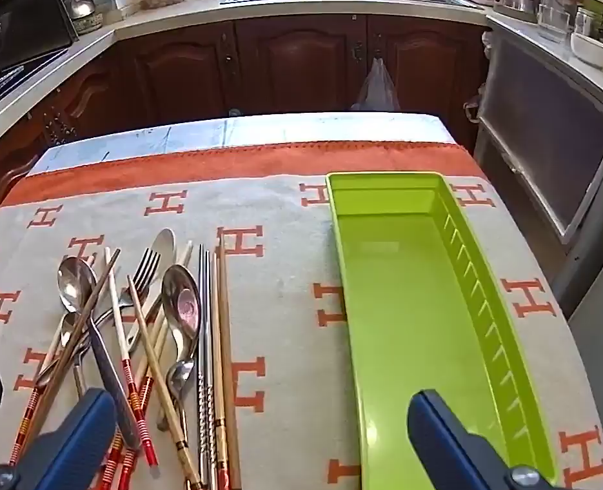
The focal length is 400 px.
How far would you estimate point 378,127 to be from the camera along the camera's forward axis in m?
0.550

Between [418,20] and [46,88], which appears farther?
[418,20]

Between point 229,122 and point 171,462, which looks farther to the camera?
point 229,122

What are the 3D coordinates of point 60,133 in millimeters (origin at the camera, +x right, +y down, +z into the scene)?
(-526, -263, 738)

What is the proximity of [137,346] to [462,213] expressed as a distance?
0.298m

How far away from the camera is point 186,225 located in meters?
0.398

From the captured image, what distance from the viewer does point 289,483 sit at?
214 millimetres

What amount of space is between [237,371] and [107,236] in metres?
0.229

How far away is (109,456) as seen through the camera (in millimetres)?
219

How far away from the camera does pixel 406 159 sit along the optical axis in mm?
479

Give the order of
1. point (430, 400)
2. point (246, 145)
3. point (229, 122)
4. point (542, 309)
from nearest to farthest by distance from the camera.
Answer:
point (430, 400)
point (542, 309)
point (246, 145)
point (229, 122)

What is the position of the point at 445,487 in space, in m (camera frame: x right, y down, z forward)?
(0.038, 0.060, 0.081)

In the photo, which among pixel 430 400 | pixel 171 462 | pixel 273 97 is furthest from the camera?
pixel 273 97

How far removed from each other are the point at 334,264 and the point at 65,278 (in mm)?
251

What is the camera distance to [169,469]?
21.9 centimetres

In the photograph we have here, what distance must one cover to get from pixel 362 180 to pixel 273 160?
0.477ft

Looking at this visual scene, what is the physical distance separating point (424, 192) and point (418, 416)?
31.1 cm

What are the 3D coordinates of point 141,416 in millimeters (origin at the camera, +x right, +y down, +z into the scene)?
(-108, 116, 234)

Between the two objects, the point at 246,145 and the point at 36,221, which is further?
the point at 246,145

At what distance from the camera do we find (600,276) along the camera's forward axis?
1.986 feet

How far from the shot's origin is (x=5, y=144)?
0.554m

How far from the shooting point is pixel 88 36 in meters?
0.920

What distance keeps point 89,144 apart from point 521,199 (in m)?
0.972
